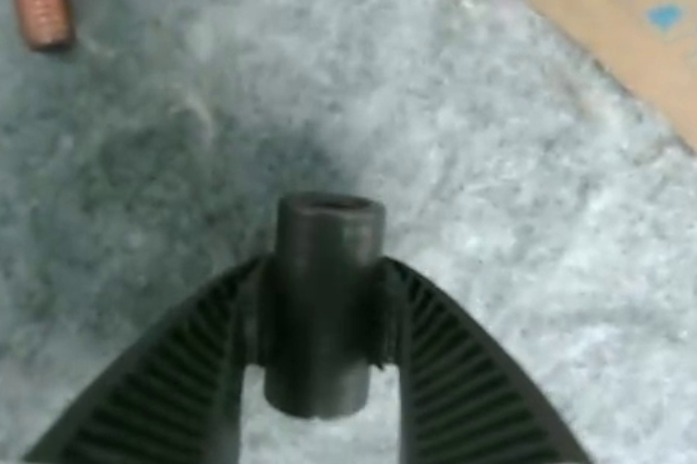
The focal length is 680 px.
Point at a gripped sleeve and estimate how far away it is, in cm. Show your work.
Pixel: (325, 300)
Edges: (323, 193), (323, 419)
Apparent span = 419 - 193 = 226 px
Real span ≈ 3.6 cm
Distance from the camera = focal length × real span / apparent span = 680 × 3.6 / 226 = 10.8 cm
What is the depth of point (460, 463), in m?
0.080
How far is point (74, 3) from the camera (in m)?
0.128
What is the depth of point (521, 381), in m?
0.091
